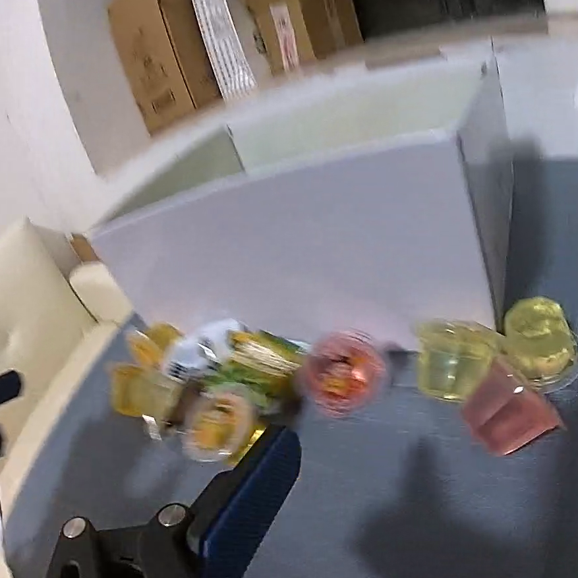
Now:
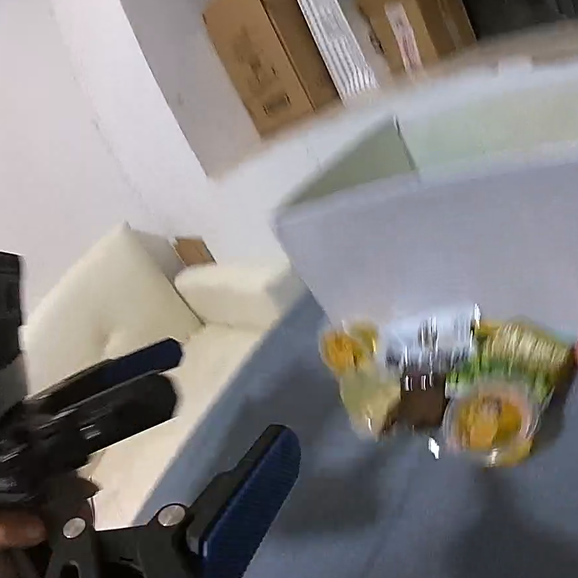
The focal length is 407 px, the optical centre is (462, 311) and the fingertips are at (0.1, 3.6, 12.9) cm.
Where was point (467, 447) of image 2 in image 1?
[200, 449]
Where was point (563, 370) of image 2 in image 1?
[293, 380]
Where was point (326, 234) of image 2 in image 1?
[138, 242]
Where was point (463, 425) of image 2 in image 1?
[194, 428]
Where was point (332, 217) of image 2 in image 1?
[142, 225]
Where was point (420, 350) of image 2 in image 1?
[200, 357]
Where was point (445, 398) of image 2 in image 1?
[196, 403]
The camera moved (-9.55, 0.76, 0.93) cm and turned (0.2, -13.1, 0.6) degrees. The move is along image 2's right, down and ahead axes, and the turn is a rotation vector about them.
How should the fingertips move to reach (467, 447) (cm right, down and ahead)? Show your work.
Match in image 1: (200, 449)
Lens distortion: too large to triangulate
Estimated depth ≈ 18.2 cm
Right of the camera ≈ 0.2 cm
Down from the camera ≈ 6.3 cm
Offset = (right, down, depth) - fingertips = (0.2, 6.3, 18.2) - (0.1, 3.6, 12.9) = (0.1, 2.7, 5.3) cm
Would the fingertips close on that exact spot? no
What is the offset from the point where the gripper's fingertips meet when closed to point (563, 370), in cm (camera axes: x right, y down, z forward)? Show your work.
Match in image 1: (293, 380)
Lens distortion: too large to triangulate
Estimated depth ≈ 21.1 cm
Right of the camera ≈ 5.4 cm
Down from the camera ≈ 3.2 cm
Offset = (right, down, depth) - fingertips = (5.4, 3.2, 21.1) - (0.1, 3.6, 12.9) = (5.3, -0.4, 8.2) cm
Would the fingertips close on that exact spot? no
